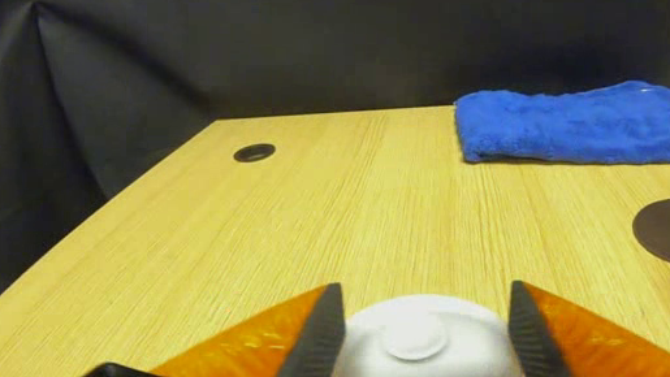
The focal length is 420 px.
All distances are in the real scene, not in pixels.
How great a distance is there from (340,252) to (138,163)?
0.553 meters

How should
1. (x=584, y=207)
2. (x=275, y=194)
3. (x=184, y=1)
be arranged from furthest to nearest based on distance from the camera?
1. (x=184, y=1)
2. (x=275, y=194)
3. (x=584, y=207)

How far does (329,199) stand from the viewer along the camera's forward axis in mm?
417

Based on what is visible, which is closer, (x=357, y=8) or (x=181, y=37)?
(x=357, y=8)

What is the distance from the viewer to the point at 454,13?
1.585 feet

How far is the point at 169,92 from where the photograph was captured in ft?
2.162

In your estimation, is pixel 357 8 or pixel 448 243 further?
pixel 357 8

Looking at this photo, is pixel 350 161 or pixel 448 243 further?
pixel 350 161

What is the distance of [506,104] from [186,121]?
1.728ft

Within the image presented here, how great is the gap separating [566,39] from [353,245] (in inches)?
16.43

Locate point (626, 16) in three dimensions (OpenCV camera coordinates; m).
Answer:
(0.378, -0.250, 0.402)

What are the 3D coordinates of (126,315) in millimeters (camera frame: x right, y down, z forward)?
(-161, 112, 275)

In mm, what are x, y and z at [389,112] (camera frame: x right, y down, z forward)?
(82, -131, 618)

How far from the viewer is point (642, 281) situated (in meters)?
0.207

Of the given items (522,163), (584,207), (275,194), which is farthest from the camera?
(275,194)

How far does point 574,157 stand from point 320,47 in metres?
0.392

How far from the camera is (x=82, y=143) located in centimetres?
67.6

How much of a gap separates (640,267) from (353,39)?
48.7 centimetres

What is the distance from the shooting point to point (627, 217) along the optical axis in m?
0.268

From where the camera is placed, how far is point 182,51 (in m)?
0.606

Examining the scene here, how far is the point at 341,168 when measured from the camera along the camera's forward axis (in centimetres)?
47.8

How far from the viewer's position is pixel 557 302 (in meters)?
0.125

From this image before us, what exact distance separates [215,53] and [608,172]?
573mm
